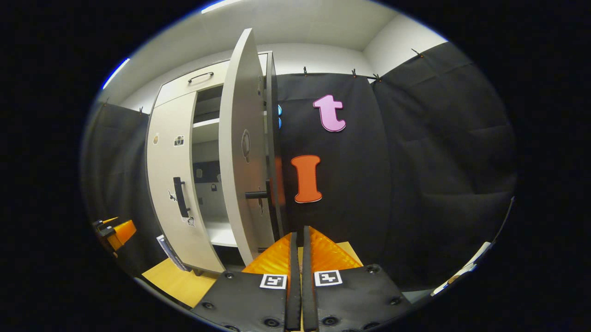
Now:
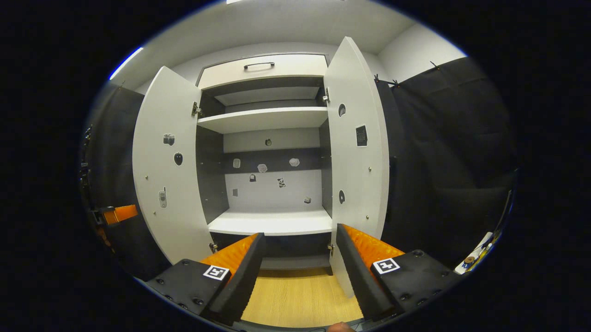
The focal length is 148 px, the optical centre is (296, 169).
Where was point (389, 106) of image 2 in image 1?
[368, 106]
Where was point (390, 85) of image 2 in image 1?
[371, 79]
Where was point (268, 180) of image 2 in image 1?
hidden
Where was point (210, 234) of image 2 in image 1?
hidden
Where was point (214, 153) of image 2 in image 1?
hidden
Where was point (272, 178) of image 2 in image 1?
hidden
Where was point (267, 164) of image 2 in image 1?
hidden
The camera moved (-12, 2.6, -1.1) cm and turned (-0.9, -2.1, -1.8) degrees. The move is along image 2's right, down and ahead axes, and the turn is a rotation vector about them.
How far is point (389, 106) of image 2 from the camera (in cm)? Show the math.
In image 1: (368, 106)
Lens distortion: too large to triangulate
Estimated depth ≈ 74.4 cm
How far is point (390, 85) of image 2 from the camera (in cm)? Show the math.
In image 1: (371, 79)
Lens distortion: too large to triangulate
Estimated depth ≈ 71.9 cm
